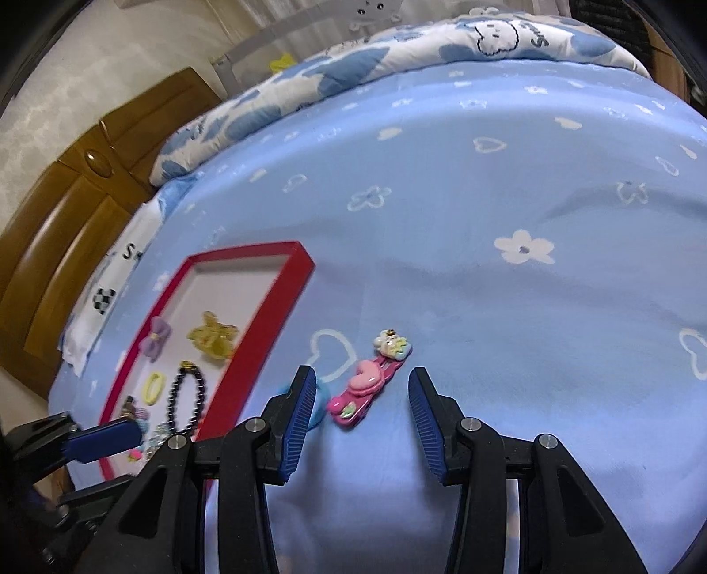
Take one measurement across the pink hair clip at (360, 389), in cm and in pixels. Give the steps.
Physical size: about 5.7 cm
Edges: (336, 422), (400, 336)
Apparent size = sqrt((400 - 336)^2 + (422 - 336)^2) = 107 px
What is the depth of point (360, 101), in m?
0.48
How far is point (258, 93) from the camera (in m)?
0.69
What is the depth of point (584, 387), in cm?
9.3
